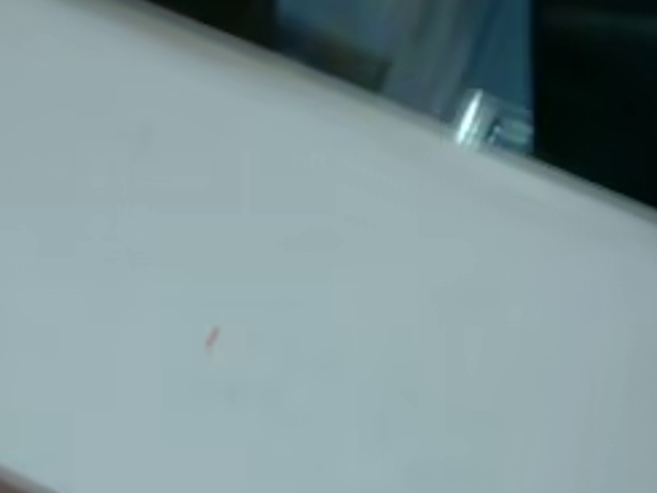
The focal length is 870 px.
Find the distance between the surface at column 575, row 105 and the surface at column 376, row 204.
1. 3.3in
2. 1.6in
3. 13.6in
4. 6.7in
4.
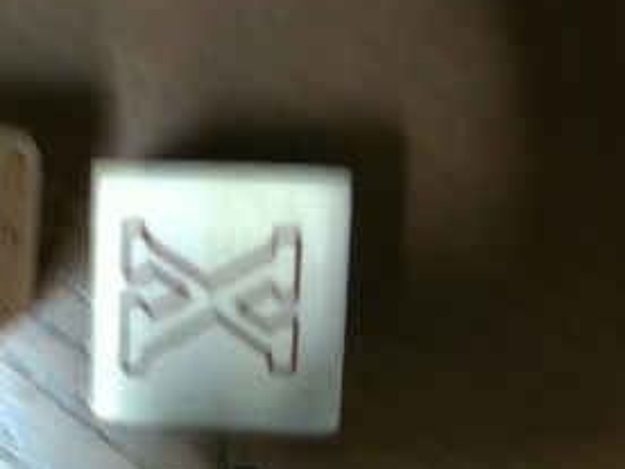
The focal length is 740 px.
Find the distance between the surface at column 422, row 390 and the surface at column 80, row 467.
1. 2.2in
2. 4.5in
1.
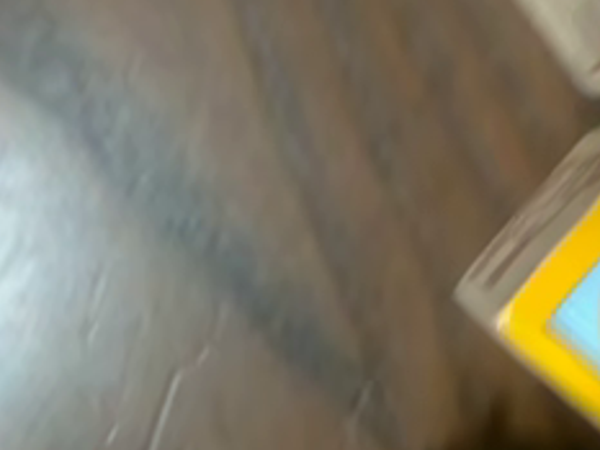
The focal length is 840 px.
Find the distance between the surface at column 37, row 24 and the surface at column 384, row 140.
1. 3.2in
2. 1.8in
2.
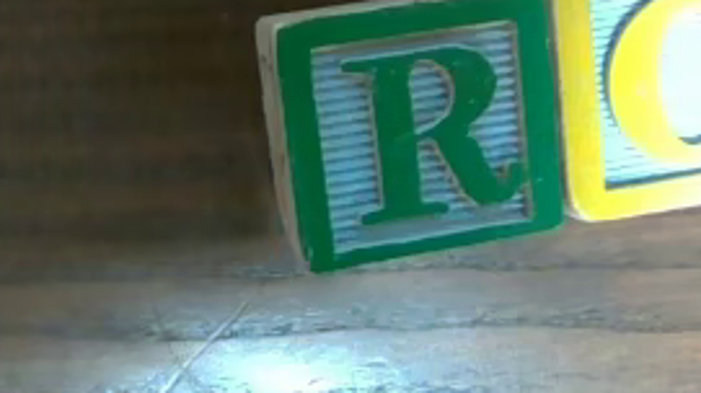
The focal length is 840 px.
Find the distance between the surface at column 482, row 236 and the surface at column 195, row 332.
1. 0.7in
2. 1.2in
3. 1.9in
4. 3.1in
3.
